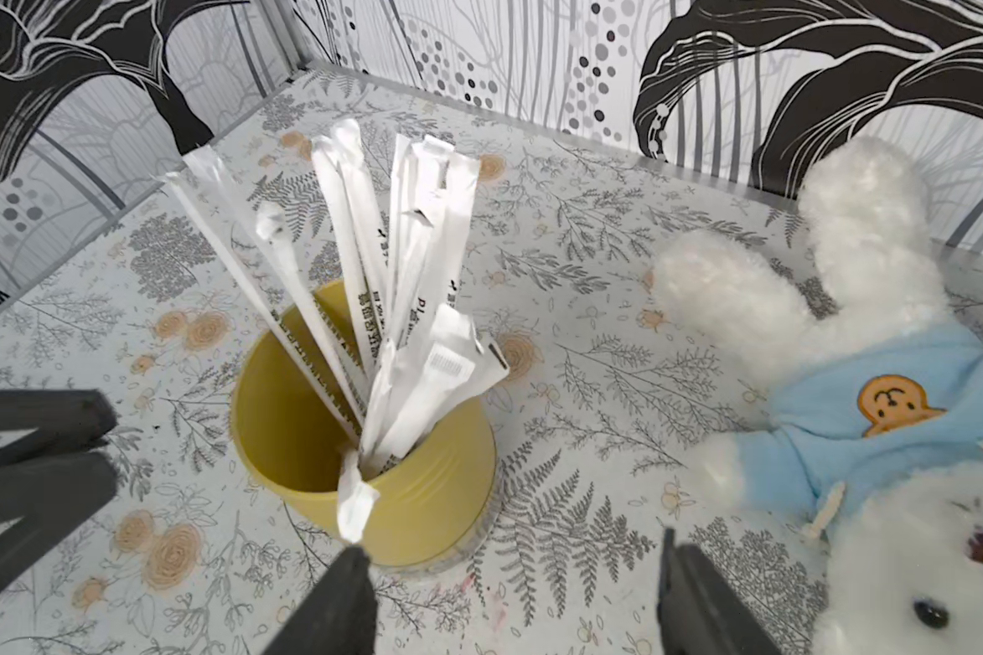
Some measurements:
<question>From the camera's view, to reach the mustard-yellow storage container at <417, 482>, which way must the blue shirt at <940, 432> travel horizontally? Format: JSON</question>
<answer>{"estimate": "left"}</answer>
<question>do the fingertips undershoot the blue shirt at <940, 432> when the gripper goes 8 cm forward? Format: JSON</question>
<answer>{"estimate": true}</answer>
